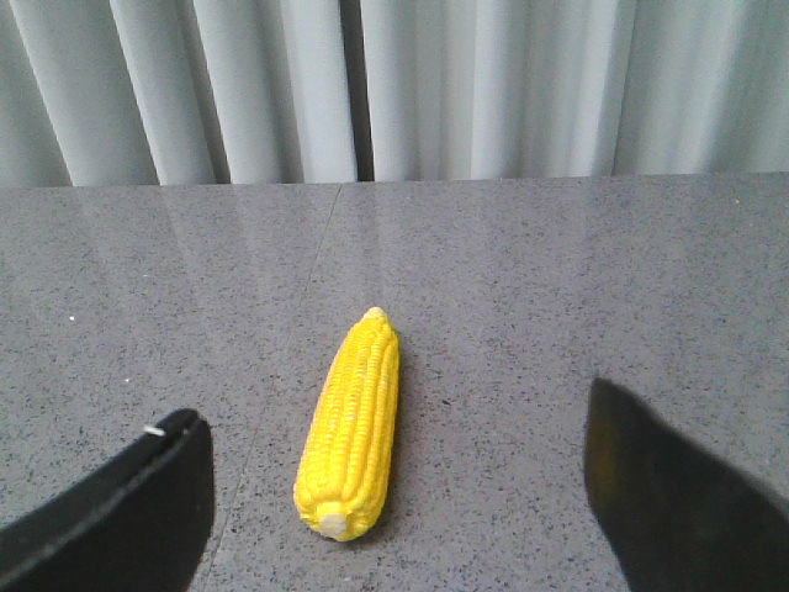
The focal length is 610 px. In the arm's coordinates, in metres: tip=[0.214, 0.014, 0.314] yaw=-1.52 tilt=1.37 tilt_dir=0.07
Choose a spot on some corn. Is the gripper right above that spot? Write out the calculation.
Corn: pixel (343, 468)
Spot straight below the gripper: below the picture
Error right in the picture ≈ -0.044 m
Error up in the picture ≈ 0.132 m
Picture right, in the arm's axes = (cos(yaw), sin(yaw)) = (cos(-1.52), sin(-1.52)) = (0.051, -0.999)
Picture up, in the arm's axes = (-sin(yaw), cos(yaw)) = (0.999, 0.051)
Move = error right · picture right + error up · picture up = -0.044 · (0.051, -0.999) + 0.132 · (0.999, 0.051) = (0.130, 0.051) m
Goal = tip + move = (0.214, 0.014) + (0.130, 0.051) = (0.344, 0.065) m
Length of the move = √(0.130² + 0.051²) = 0.140 m
Lined up (within 0.02 m)? 0.140 ≥ 0.02, so no
